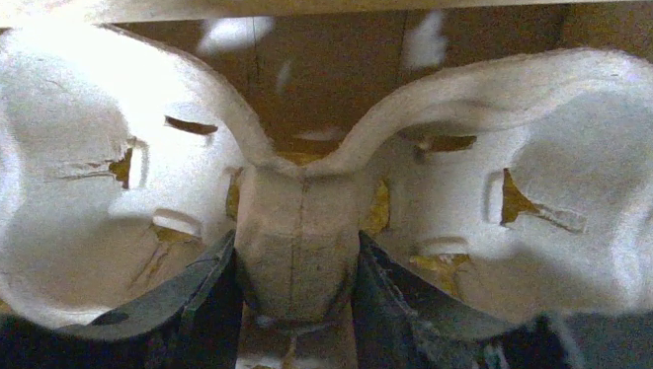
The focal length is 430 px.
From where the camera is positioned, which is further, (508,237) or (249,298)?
(508,237)

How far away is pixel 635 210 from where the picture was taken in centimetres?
12.4

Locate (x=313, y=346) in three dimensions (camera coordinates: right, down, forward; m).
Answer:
(-0.004, 0.050, 0.132)

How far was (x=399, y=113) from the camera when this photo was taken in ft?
0.351

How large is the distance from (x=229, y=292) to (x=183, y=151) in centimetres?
5.9

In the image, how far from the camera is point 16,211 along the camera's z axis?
0.129 meters

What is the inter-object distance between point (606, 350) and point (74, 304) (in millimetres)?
155

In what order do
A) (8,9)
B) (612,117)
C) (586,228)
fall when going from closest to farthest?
(8,9) < (612,117) < (586,228)

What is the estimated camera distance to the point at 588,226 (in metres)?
0.134

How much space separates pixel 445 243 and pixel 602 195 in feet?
0.165

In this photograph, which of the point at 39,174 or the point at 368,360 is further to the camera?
the point at 39,174

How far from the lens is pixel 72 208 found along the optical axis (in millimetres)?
141

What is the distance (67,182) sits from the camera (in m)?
0.137

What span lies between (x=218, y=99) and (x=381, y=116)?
4.1 centimetres

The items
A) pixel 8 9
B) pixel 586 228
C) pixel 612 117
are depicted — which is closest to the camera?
pixel 8 9

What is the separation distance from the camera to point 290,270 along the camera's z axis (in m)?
0.117

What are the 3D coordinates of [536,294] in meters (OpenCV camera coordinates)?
(0.070, 0.037, 0.146)

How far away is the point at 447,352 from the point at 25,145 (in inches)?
5.26

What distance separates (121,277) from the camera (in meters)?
0.149

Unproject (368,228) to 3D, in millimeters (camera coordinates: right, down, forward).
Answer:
(14, 15, 149)

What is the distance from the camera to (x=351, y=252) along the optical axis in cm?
12.0

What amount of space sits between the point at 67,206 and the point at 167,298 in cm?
8.1

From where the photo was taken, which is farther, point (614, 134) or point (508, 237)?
point (508, 237)
